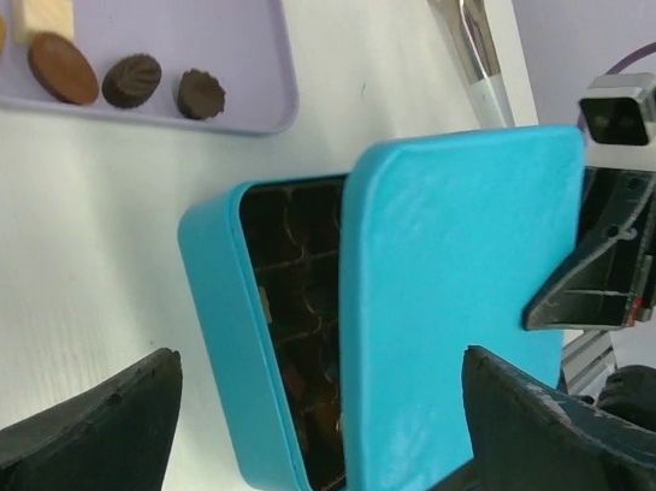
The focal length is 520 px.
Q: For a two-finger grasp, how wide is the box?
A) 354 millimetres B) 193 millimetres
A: B) 193 millimetres
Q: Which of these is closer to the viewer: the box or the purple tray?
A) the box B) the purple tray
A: A) the box
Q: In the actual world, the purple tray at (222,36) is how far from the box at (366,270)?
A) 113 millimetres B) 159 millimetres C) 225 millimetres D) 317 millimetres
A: C) 225 millimetres
